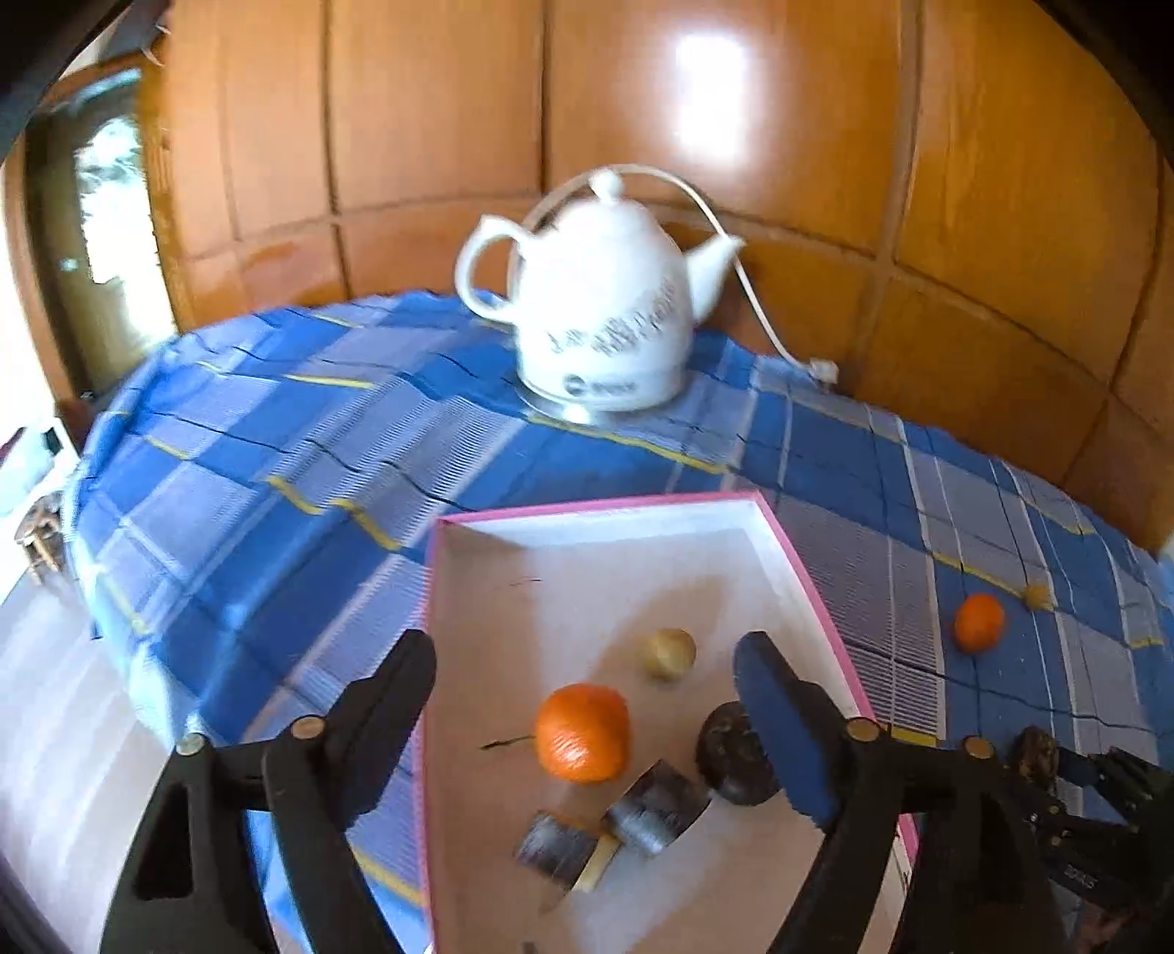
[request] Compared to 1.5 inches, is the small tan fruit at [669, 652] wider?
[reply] No.
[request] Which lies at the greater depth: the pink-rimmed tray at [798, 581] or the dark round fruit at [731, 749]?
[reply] pink-rimmed tray
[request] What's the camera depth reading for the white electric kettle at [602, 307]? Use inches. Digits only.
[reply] 11.7
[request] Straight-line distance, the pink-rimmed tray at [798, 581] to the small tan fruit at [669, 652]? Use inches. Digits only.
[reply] 3.1
